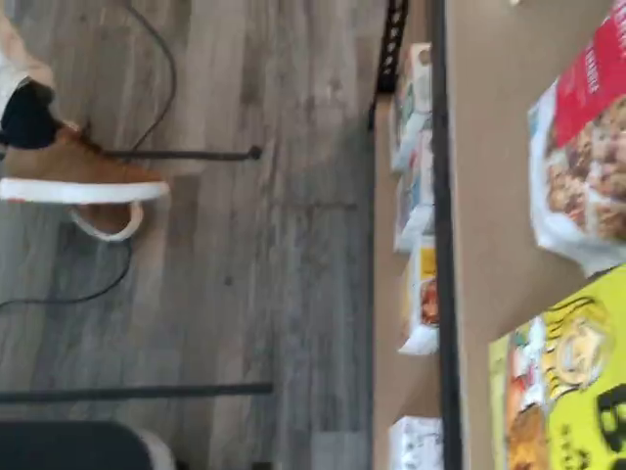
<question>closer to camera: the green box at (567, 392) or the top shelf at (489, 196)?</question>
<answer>Pretty sure it's the green box.</answer>
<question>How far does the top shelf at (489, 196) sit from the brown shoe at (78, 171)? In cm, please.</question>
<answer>83.4 centimetres or so.</answer>
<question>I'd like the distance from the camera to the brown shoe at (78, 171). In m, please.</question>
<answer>Depth: 1.016 metres.</answer>
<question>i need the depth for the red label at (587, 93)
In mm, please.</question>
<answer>About 310 millimetres.</answer>
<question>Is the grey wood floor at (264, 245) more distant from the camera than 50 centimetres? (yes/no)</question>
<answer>yes</answer>
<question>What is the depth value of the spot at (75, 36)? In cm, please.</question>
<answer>Somewhere near 134.8 centimetres.</answer>
